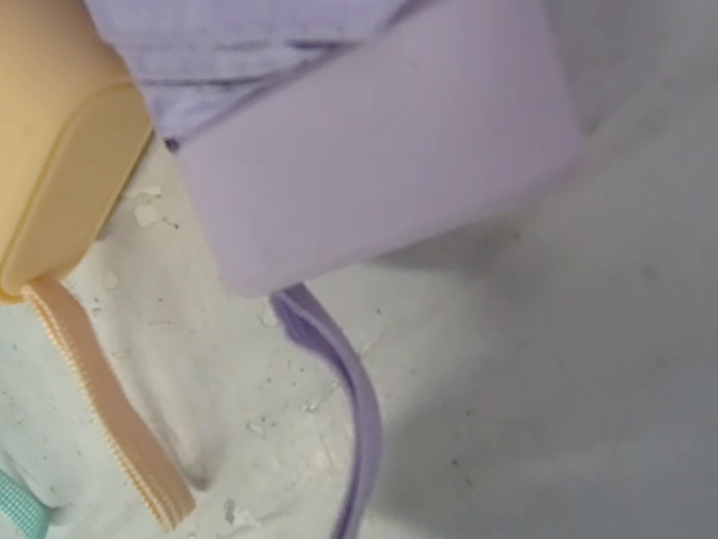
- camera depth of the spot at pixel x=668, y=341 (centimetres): 9
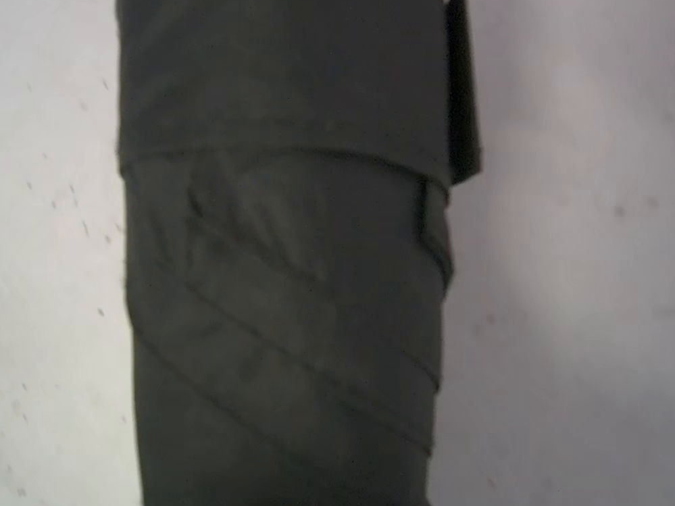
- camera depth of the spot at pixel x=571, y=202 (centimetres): 11
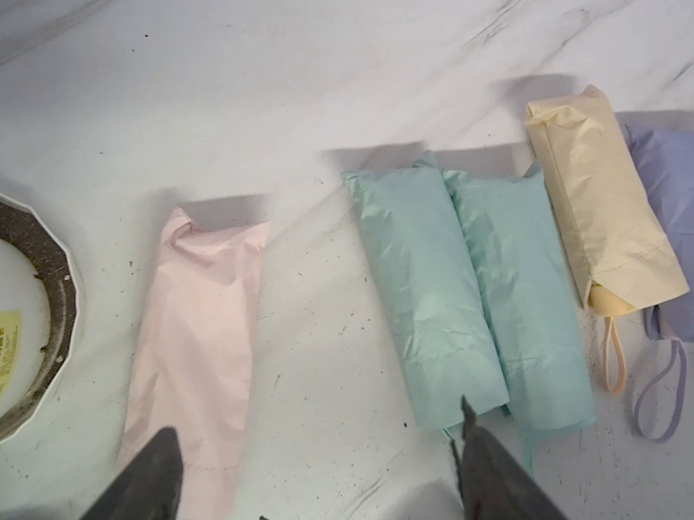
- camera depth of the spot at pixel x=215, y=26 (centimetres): 33
